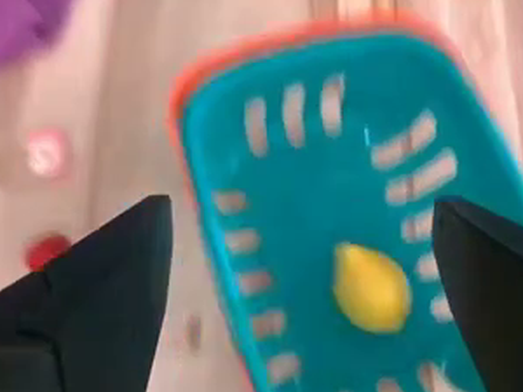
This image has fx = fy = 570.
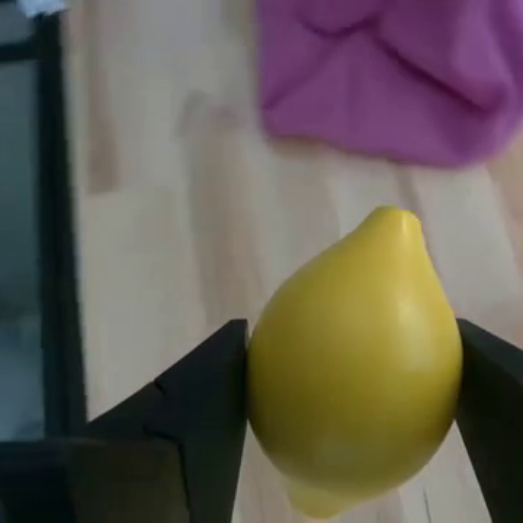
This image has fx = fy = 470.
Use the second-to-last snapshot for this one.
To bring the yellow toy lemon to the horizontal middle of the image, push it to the left.
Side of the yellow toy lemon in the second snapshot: right.
